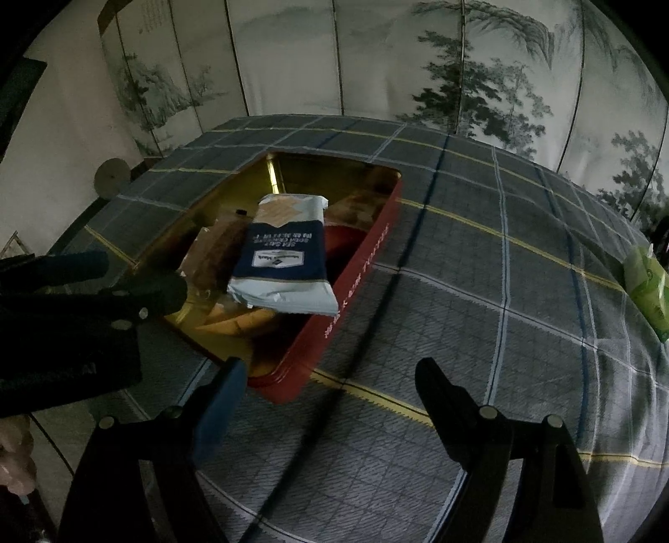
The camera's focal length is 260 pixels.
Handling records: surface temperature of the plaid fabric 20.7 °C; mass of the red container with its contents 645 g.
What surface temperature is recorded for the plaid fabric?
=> The recorded surface temperature of the plaid fabric is 20.7 °C.
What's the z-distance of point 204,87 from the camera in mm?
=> Estimated at 998 mm.
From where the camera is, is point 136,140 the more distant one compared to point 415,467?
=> yes
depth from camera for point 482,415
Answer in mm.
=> Approximately 65 mm.
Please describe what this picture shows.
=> The picture shows black gripper jaws in front of a red container with a gold-coloured interior holding packaged items, set on a surface covered in plaid fabric, with a folding screen painted with trees behind it.
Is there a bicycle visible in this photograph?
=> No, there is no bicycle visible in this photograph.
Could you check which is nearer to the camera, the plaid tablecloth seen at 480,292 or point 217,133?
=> The plaid tablecloth seen at 480,292.
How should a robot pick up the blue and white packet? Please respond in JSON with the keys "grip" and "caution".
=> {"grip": "Close the jaws gently on opposite sides of the packet and lift it straight up.", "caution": "Avoid squeezing hard, as the wrapper may tear or the contents may be crushed."}
